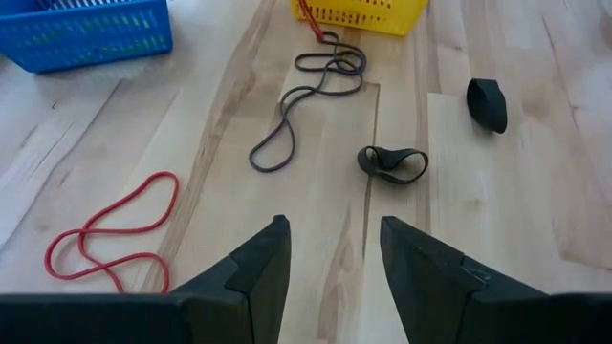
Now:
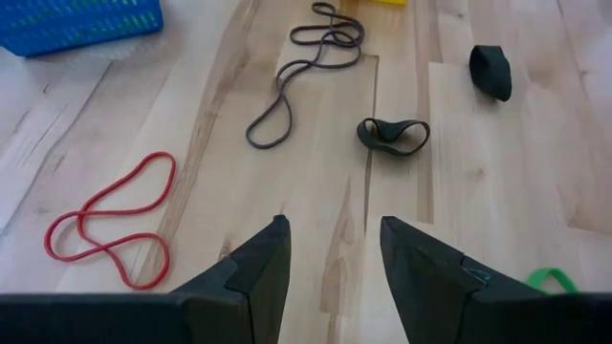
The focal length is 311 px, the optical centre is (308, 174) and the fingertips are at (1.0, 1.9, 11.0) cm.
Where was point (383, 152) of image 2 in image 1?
[383, 180]
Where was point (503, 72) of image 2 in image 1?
[499, 105]
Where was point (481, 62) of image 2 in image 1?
[478, 95]
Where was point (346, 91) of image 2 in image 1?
[348, 118]
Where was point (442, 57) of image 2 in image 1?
[440, 88]
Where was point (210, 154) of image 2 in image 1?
[214, 175]
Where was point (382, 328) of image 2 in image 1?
out of view
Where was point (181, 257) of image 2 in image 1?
[180, 279]
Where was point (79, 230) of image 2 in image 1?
[80, 248]
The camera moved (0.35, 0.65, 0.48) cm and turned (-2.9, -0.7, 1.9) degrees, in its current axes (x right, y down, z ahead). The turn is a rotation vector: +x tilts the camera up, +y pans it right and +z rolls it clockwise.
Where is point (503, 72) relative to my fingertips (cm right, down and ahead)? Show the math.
Same point in image 1: (499, 105)
Lens distortion: small
Without the rotation = (499, 105) rotated by (2.9, 0.7, -1.9) degrees = (504, 81)
Disparity in y = 81 - 72 = 9 px, too small to triangulate
Depth: about 24.1 cm
Right of the camera: about 15.3 cm
Down from the camera: about -8.1 cm
Offset = (right, down, depth) - fingertips = (15.3, -8.1, 24.1) - (1.0, 1.9, 11.0) = (14.3, -10.0, 13.1) cm
Between the fingers? no
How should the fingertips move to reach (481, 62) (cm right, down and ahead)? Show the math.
Same point in image 1: (478, 95)
Lens distortion: small
Without the rotation = (478, 95) rotated by (2.9, 0.7, -1.9) degrees = (483, 72)
Disparity in y = 72 - 62 = 10 px
Pixels from centre = 72 - 174 = -102 px
Depth = (focal length * move down - pixels from centre * move ahead) / disparity = (311 * 0.65 - (-102) * 0.48) / 10 = (202.15 - (-48.96)) / 10 = 251.11 / 10 = 25.1 cm
Right of the camera: about 14.1 cm
Down from the camera: about -9.2 cm
Offset = (right, down, depth) - fingertips = (14.1, -9.2, 25.1) - (1.0, 1.9, 11.0) = (13.1, -11.1, 14.1) cm
Between the fingers? no
